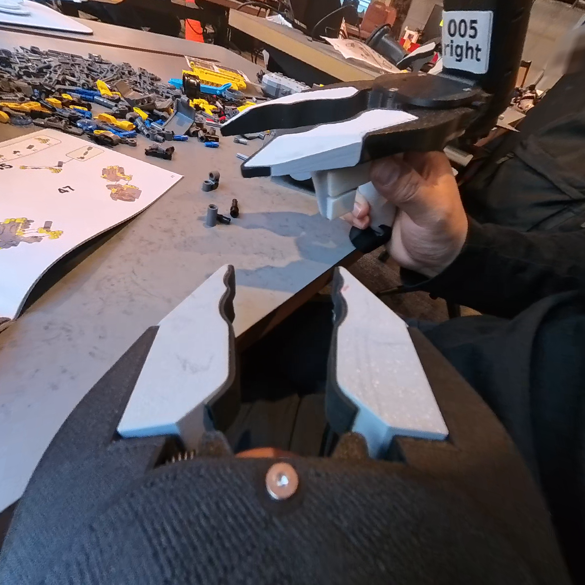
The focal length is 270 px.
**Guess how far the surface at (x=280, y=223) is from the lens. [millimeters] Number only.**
250

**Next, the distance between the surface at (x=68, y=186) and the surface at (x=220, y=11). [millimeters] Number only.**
2323

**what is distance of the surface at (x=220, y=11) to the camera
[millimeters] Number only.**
1713

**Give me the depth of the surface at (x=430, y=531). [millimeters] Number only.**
45

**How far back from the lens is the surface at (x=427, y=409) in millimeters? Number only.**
67

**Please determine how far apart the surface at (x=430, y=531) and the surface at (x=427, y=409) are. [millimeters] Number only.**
27

